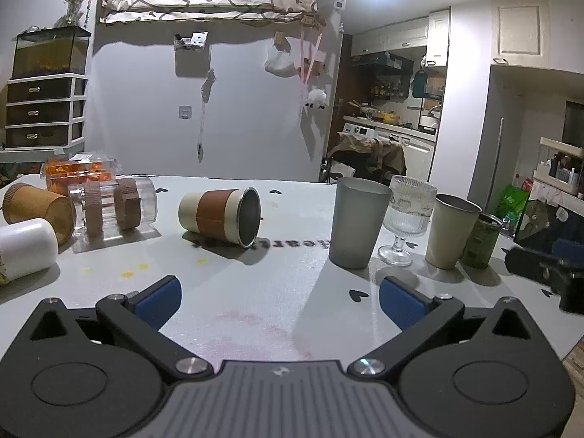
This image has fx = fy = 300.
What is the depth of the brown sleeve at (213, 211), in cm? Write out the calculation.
Physical size ≈ 6.5 cm
Edges: (209, 236), (217, 190)
Size in pixels = √((217 - 209)² + (236 - 190)²) = 47 px
Distance from the camera = focal length × physical size / size in pixels = 300 × 6.5 / 47 = 41.5 cm
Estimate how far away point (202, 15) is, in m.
1.034
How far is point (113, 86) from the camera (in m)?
1.079
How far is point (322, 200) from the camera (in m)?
0.669
